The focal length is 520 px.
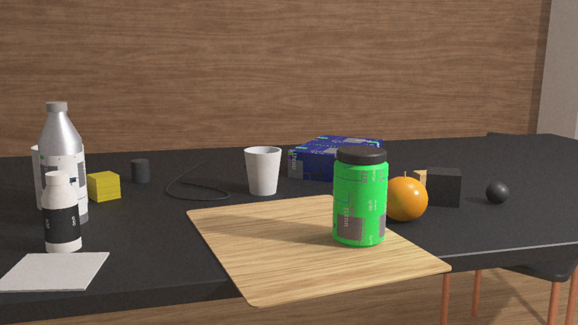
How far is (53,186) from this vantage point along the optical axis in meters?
0.701

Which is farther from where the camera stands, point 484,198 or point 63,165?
point 484,198

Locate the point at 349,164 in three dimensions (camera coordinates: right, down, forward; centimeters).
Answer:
(8.3, 0.3, 71.4)

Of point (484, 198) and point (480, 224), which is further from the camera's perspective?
point (484, 198)

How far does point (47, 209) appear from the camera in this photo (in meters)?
0.701

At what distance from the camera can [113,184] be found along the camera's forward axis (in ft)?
3.139

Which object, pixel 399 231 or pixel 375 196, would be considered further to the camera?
pixel 399 231

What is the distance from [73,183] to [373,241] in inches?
18.30

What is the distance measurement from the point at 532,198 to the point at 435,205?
0.203m

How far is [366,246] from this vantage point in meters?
0.734

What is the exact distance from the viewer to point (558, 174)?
45.95 inches

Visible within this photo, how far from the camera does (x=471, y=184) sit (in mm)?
1077

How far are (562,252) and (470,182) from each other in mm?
339

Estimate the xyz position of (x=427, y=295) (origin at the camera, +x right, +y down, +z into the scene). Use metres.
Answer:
(0.684, 0.658, 2.577)

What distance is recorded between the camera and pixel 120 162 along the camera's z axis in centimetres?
125.1

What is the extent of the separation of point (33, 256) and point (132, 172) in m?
0.384

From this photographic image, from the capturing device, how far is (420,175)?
1021mm
